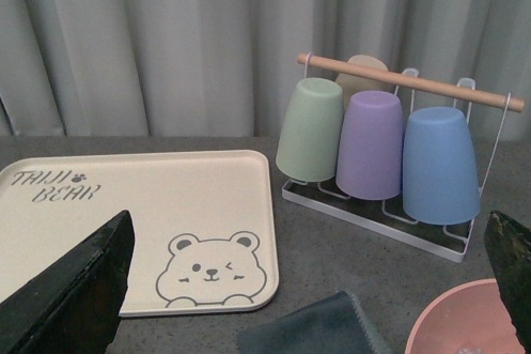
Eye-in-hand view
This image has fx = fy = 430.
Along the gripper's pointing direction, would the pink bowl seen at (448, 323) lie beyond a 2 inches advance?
Yep.
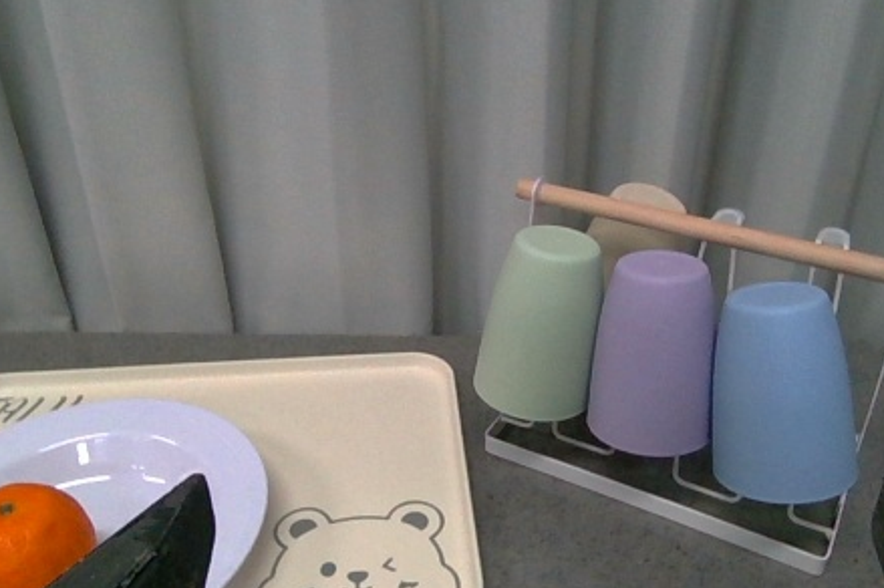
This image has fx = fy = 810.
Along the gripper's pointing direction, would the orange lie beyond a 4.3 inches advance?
Yep.
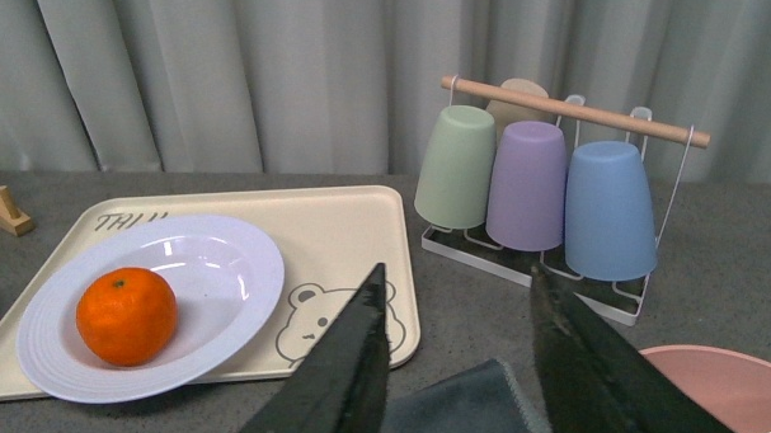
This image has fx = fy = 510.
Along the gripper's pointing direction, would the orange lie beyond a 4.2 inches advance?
Yep.
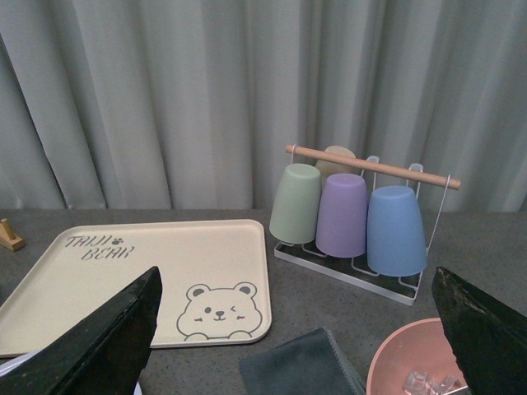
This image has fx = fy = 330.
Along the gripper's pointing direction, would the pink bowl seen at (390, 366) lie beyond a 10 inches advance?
Nope.
